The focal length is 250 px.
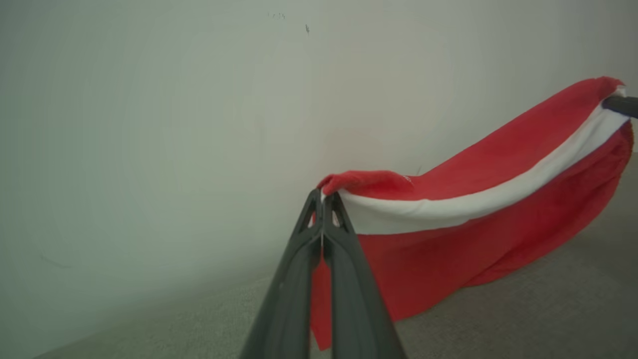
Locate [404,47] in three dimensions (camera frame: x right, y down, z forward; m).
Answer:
(0.106, -0.153, 0.289)

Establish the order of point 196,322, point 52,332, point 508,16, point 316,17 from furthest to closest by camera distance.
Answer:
point 508,16, point 52,332, point 316,17, point 196,322

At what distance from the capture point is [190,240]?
0.298 metres

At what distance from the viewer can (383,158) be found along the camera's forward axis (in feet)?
1.114

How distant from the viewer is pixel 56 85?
206 millimetres

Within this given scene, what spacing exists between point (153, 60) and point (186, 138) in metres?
0.079

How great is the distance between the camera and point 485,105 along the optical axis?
364 millimetres

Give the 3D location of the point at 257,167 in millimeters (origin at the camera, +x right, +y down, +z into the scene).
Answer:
(-69, -8, 290)

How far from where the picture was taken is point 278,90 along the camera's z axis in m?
0.265

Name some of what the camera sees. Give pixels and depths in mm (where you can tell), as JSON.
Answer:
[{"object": "broad white band", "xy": [458, 211]}, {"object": "plain pale wall", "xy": [149, 124], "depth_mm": 241}]

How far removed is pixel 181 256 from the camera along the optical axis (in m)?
0.302

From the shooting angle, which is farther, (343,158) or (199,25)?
(343,158)

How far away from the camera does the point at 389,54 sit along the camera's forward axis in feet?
0.939

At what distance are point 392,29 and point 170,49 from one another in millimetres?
235

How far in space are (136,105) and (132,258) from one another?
7.11 inches

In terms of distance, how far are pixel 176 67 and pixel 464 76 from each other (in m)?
0.357

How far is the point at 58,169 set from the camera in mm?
230

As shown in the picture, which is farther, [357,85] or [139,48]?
[357,85]
